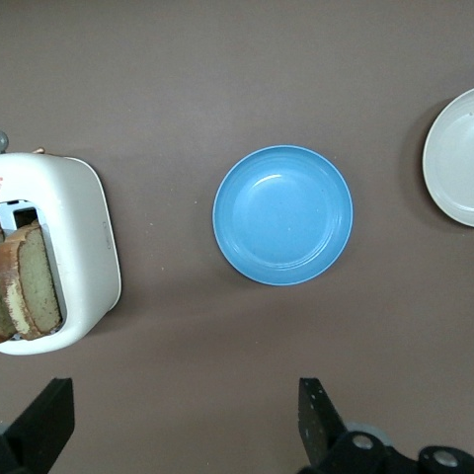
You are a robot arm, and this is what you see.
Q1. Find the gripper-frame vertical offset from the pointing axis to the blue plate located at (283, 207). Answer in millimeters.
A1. 76 mm up

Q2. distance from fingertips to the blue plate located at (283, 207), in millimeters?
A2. approximately 425 mm

